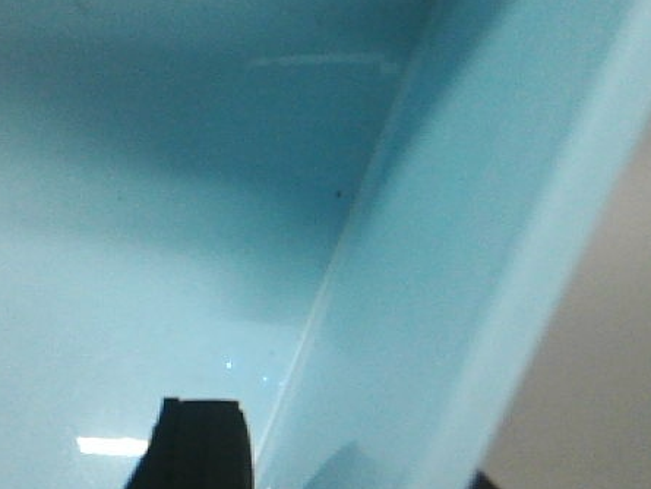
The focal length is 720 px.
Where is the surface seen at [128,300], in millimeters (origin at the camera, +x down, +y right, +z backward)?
(14, -50, -181)

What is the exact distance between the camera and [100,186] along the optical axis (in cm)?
17.5

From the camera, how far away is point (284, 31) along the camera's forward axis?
0.540ft

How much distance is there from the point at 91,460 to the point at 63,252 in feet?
0.180

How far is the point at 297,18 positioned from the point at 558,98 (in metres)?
0.106

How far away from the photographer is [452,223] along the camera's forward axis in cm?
9.3

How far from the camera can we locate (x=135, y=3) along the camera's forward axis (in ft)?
0.531

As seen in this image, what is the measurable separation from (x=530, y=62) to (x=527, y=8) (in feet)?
0.052

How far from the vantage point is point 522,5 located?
9.8 centimetres

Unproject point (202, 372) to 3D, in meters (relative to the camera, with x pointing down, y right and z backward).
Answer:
(0.034, -0.033, -0.192)

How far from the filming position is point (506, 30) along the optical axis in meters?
0.103

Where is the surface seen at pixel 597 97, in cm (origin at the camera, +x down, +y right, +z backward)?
(-1.2, 2.3, -6.3)

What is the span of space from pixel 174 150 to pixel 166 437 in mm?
95

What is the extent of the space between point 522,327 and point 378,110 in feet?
0.356

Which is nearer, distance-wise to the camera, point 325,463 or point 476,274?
point 476,274

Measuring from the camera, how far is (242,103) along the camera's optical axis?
0.168 metres

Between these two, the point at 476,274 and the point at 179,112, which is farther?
the point at 179,112

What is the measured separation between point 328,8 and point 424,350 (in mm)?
105

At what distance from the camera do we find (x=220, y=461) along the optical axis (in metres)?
0.094

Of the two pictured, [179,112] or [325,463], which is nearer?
[325,463]

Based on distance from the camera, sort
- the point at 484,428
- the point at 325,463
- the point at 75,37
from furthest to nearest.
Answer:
the point at 75,37 > the point at 325,463 > the point at 484,428

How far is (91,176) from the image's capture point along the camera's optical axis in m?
0.175

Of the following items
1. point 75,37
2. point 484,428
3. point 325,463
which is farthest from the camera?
point 75,37
